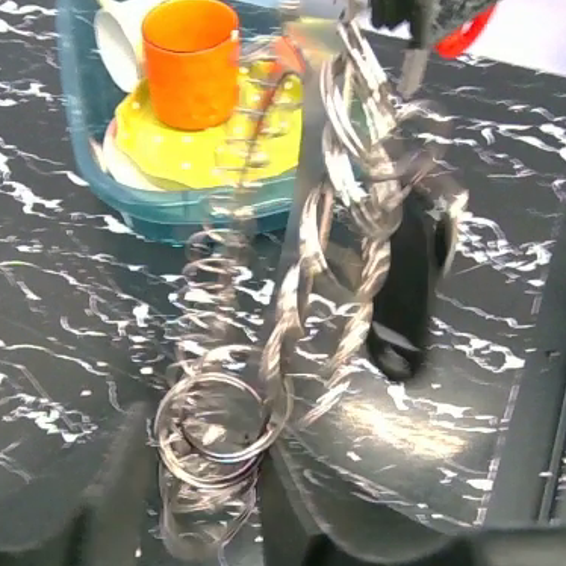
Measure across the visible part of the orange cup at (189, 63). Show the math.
Actual size ≈ 8.7 cm
Endpoints: (141, 63), (238, 63)
Apparent size = 238 − 141 = 97 px
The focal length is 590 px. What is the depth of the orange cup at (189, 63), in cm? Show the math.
Depth = focal length × actual size ÷ apparent size = 590 × 8.7 ÷ 97 = 52.9 cm
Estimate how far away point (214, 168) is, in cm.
53.6
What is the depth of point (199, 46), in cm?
54.4
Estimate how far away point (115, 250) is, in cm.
52.0
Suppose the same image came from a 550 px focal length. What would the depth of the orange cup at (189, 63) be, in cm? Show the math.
Depth = focal length × actual size ÷ apparent size = 550 × 8.7 ÷ 97 = 49.3 cm
